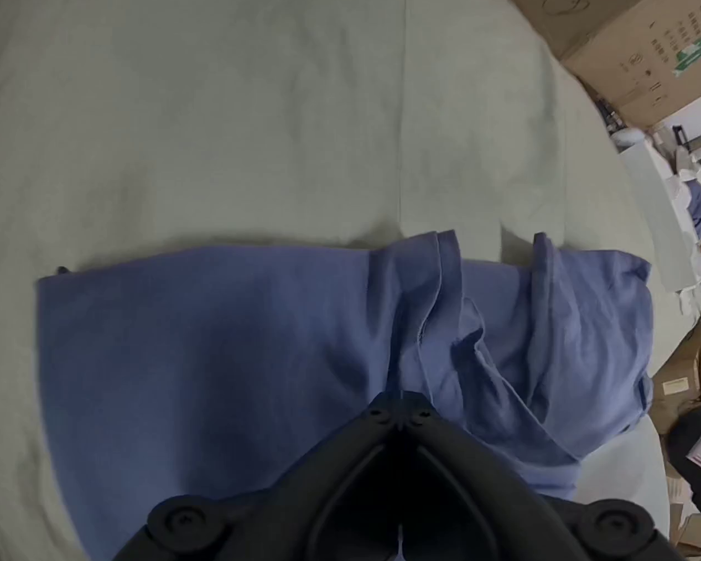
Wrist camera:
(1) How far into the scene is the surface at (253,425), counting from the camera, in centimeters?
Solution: 11.9 centimeters
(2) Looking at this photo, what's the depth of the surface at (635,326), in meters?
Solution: 0.189 meters
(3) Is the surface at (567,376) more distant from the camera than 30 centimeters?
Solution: no
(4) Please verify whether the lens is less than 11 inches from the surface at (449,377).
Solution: yes
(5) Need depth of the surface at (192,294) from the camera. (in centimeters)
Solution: 12.1 centimeters
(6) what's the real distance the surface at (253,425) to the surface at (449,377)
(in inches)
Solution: 3.6 inches
